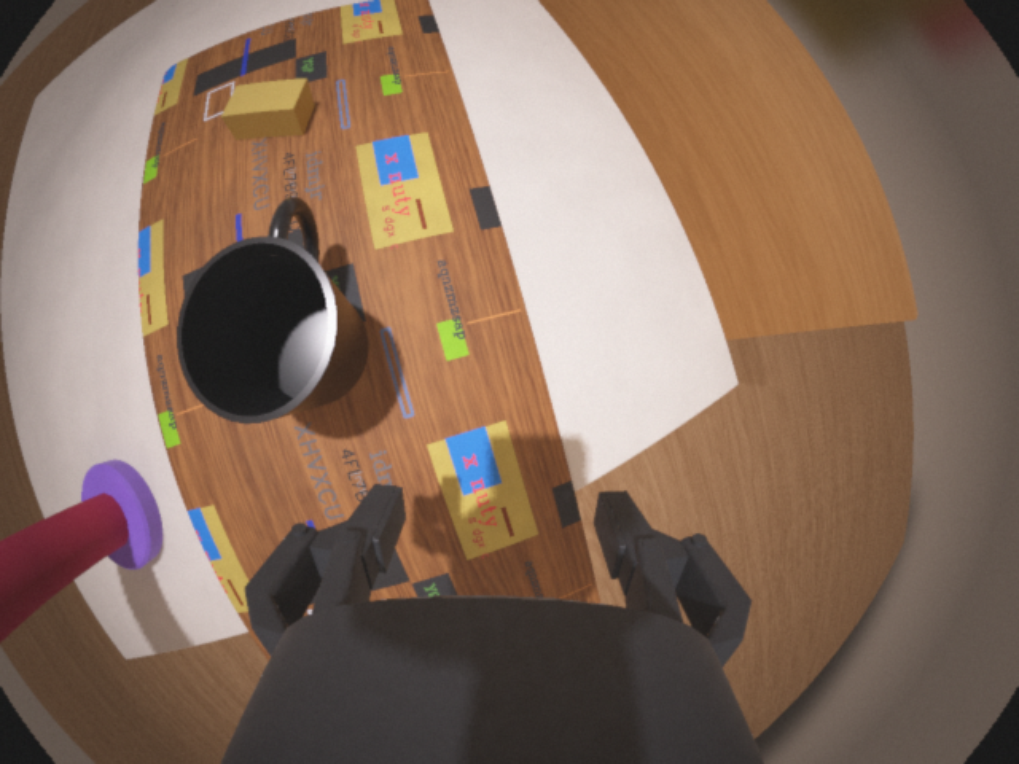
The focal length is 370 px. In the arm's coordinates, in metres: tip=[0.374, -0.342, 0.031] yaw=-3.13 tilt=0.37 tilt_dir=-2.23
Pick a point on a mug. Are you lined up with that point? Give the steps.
Mug: at (269, 327)
Spot straight below the gripper: (455, 443)
Offset right in the picture ~ -0.129 m
Offset up in the picture ~ 0.074 m
Picture right, in the arm's axes = (cos(yaw), sin(yaw)) = (cos(-3.13), sin(-3.13)) = (-1.000, -0.012)
Picture up, in the arm's axes = (-sin(yaw), cos(yaw)) = (0.012, -1.000)
Move = offset right * picture right + offset up * picture up = -0.129 * (-1.000, -0.012) + 0.074 * (0.012, -1.000) = (0.130, -0.072) m
Goal = tip + move = (0.374, -0.342) + (0.130, -0.072) = (0.504, -0.414) m
Distance to move = sqrt(0.130**2 + (-0.072)**2) = 0.149 m
Lined up (within 0.02 m)? 0.149 >= 0.02, so no
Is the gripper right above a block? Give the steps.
Block: at (269, 109)
Spot straight below the gripper: (455, 443)
Offset right in the picture ~ -0.154 m
Offset up in the picture ~ 0.230 m
Picture right, in the arm's axes = (cos(yaw), sin(yaw)) = (cos(-3.13), sin(-3.13)) = (-1.000, -0.012)
Picture up, in the arm's axes = (-sin(yaw), cos(yaw)) = (0.012, -1.000)
Move = offset right * picture right + offset up * picture up = -0.154 * (-1.000, -0.012) + 0.230 * (0.012, -1.000) = (0.157, -0.228) m
Goal = tip + move = (0.374, -0.342) + (0.157, -0.228) = (0.531, -0.570) m
Distance to move = sqrt(0.157**2 + (-0.228)**2) = 0.277 m
Lined up (within 0.02 m)? 0.277 >= 0.02, so no
